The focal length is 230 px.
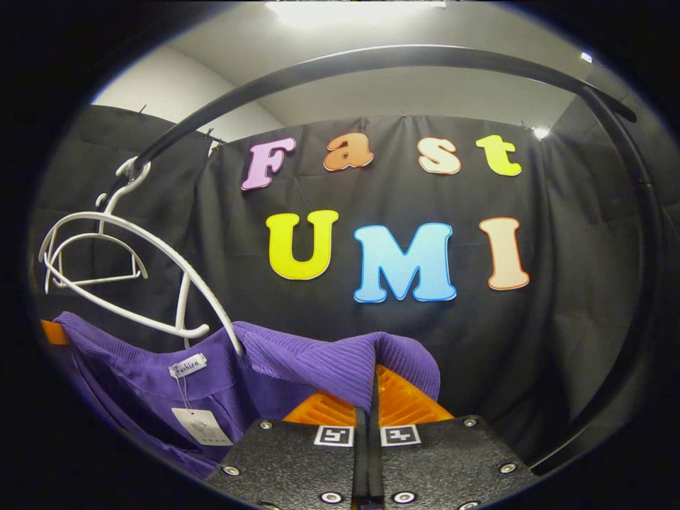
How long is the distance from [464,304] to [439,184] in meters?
0.518

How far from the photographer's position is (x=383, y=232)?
2.545 feet

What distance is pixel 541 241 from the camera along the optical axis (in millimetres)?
620

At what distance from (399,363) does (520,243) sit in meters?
0.835

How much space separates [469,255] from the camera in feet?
2.278

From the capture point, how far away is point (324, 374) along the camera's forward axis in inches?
4.14

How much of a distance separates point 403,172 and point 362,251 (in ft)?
1.299

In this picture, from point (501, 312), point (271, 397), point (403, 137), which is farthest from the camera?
point (403, 137)

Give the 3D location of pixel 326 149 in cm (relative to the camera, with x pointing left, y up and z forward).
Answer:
(7.5, 54.1, 92.3)

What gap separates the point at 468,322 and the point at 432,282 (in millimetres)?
214

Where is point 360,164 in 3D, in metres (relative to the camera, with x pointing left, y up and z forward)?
(-0.077, 0.422, 0.862)

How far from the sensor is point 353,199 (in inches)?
32.84

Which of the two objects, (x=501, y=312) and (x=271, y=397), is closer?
(x=271, y=397)

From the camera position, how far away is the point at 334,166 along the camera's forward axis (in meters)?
0.889

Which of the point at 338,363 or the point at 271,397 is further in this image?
the point at 271,397

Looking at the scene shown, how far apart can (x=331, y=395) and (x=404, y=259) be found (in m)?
0.684

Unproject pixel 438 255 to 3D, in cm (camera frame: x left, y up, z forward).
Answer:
(-33.2, 0.0, 71.7)

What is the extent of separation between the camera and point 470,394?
612 mm

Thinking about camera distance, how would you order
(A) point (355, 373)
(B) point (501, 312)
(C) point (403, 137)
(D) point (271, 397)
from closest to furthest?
(A) point (355, 373) → (D) point (271, 397) → (B) point (501, 312) → (C) point (403, 137)

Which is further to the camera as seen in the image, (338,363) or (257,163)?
(257,163)

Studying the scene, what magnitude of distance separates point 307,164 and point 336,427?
1018 millimetres

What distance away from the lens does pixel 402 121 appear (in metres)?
0.876

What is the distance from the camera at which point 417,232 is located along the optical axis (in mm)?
749
